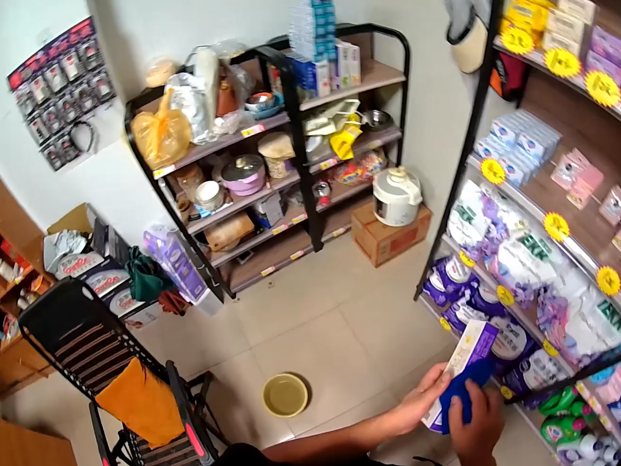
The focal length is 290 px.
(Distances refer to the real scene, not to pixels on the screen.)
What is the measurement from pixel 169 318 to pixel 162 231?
2.696 feet

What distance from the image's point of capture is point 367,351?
5.386ft

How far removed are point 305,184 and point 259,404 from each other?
1258 mm

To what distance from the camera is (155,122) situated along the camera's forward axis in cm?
94.1

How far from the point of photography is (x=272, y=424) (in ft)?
4.53

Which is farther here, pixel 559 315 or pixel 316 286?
pixel 316 286

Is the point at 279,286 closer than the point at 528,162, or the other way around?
the point at 528,162

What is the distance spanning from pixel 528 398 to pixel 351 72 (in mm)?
1976

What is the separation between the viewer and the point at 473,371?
0.38m

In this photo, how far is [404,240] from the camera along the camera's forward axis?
181.3 centimetres

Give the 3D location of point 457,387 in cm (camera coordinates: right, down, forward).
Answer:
(22.6, 24.9, 37.4)

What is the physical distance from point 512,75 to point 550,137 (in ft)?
0.91

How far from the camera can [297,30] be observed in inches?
43.63

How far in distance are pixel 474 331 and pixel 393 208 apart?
125.2cm

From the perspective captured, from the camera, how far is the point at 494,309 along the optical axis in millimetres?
1231

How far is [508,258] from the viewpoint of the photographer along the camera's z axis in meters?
0.91

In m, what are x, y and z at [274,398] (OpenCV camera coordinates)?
(-0.216, 0.904, 1.422)

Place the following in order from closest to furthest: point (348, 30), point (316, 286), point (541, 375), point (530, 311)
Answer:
1. point (530, 311)
2. point (541, 375)
3. point (348, 30)
4. point (316, 286)

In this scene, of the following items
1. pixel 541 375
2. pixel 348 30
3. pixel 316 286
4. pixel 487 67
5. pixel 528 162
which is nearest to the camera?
pixel 487 67

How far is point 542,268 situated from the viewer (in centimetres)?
80.2

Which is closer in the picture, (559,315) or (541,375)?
(559,315)

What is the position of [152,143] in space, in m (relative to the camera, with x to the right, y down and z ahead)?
(-0.624, -0.340, 0.984)

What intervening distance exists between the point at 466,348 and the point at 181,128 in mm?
1137
